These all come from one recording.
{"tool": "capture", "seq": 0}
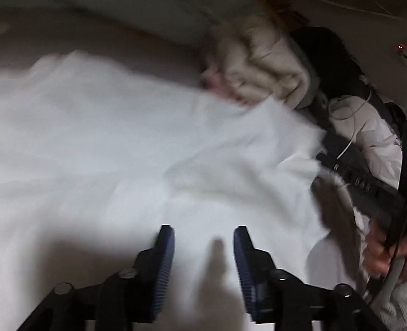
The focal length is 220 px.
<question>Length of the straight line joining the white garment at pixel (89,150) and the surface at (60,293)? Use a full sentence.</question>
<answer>distance from the white garment at pixel (89,150) to the surface at (60,293) is roughly 114 millimetres</answer>
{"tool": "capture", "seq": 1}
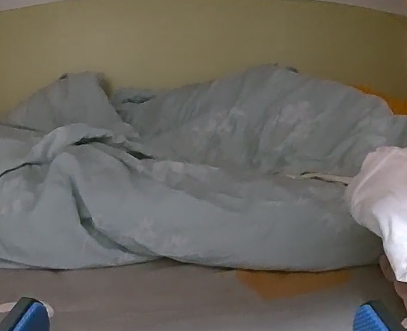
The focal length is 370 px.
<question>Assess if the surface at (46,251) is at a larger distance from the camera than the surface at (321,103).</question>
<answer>no</answer>
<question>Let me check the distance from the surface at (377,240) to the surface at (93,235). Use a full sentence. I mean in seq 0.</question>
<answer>From the surface at (377,240) to the surface at (93,235) it is 292 millimetres.</answer>
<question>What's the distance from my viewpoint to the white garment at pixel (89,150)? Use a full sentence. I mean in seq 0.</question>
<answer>Judging by eye, the white garment at pixel (89,150) is 151 millimetres from the camera.</answer>
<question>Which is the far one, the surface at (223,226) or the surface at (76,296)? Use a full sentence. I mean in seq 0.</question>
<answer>Comparing the surface at (223,226) with the surface at (76,296), the object at greater depth is the surface at (223,226).</answer>
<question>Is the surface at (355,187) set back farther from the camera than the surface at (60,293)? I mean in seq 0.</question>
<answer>yes</answer>
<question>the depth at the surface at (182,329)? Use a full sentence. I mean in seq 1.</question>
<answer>The camera is separated from the surface at (182,329) by 295 millimetres.</answer>
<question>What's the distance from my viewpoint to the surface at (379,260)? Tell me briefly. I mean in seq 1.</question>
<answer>The surface at (379,260) is at a depth of 397 millimetres.</answer>
